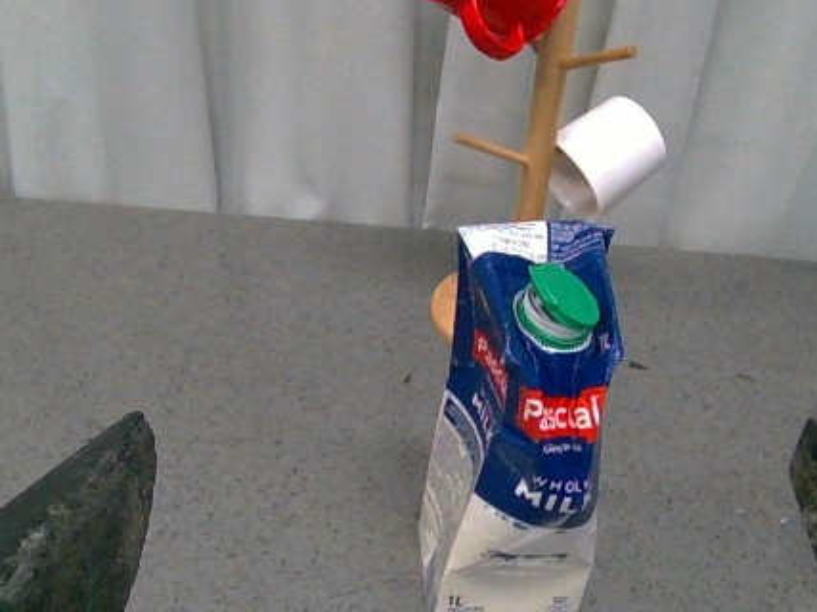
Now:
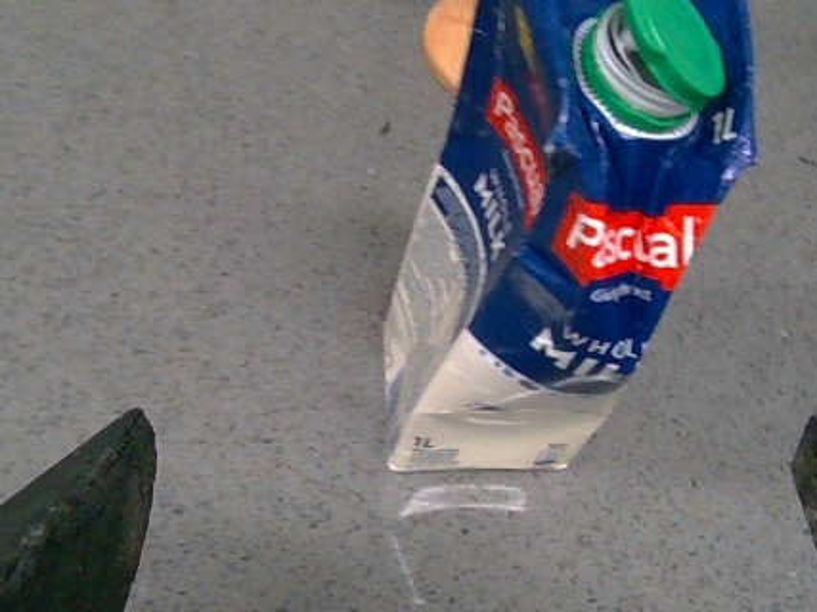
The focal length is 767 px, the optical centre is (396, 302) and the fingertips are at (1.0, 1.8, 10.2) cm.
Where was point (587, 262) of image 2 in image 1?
[536, 427]
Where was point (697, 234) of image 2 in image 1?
[599, 405]
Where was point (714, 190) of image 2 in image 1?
[603, 377]
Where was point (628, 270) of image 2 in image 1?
[566, 434]
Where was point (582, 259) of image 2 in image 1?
[533, 425]
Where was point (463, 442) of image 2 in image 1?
[486, 598]
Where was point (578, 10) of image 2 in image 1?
[514, 286]
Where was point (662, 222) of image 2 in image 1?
[580, 401]
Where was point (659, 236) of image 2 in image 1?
[579, 409]
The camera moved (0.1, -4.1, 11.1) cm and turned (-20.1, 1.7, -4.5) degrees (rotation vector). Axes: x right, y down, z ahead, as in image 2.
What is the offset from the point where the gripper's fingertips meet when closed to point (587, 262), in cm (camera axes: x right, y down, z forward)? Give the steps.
In image 1: (536, 427)
Lens distortion: small
With the camera's turn undone = (536, 427) rotated by (20.1, -1.7, 4.5) degrees = (513, 165)
Shift in y = 165 - 262 = -97 px
Pixels from centre = 165 - 302 = -137 px
Depth = (focal length · move down - pixels from centre · move ahead) / shift = (767 · (-4.1) - (-137) · 11.1) / (-97) = (-3144.7 - (-1520.7)) / (-97) = -1624 / (-97) = 16.7 cm
Right of the camera = (x - centre x) · depth / focal length = (587 - 396) · 16.7 / 767 = 4.2 cm
Down from the camera = (y - centre y) · depth / focal length = (262 - 302) · 16.7 / 767 = -0.9 cm
From the fingertips = (right, down, depth) - fingertips = (4.2, -0.9, 16.7) - (1.0, 1.8, 10.2) = (3.2, -2.7, 6.5) cm
Between the fingers? no
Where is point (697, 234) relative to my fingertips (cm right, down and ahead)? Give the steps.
In image 1: (599, 405)
Lens distortion: small
With the camera's turn undone = (599, 405) rotated by (20.1, -1.7, 4.5) degrees = (579, 148)
Shift in x = 579 - 697 = -118 px
Pixels from centre = 579 - 396 = 183 px
Depth = (focal length · move right - pixels from centre · move ahead) / shift = (767 · 0.1 - 183 · 11.1) / (-118) = (76.7 - 2031.3) / (-118) = -1954.6 / (-118) = 16.6 cm
Right of the camera = (x - centre x) · depth / focal length = (697 - 396) · 16.6 / 767 = 6.5 cm
Down from the camera = (y - centre y) · depth / focal length = (234 - 302) · 16.6 / 767 = -1.5 cm
From the fingertips = (right, down, depth) - fingertips = (6.5, -1.5, 16.6) - (1.0, 1.8, 10.2) = (5.5, -3.3, 6.4) cm
Between the fingers? no
